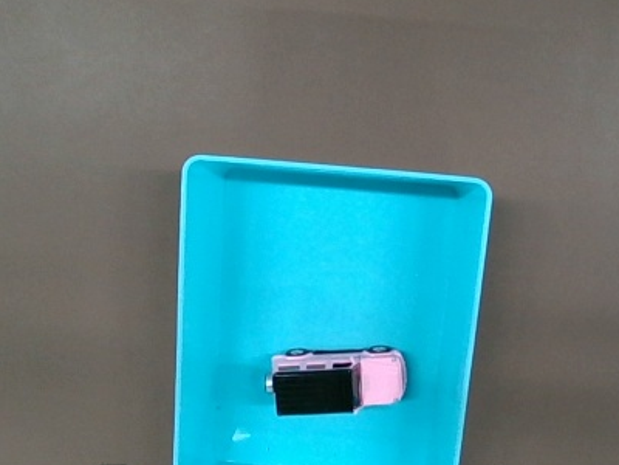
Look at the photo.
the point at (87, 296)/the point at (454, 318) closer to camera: the point at (454, 318)
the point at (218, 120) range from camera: 561 mm
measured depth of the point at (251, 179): 561 mm
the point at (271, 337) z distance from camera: 580 mm
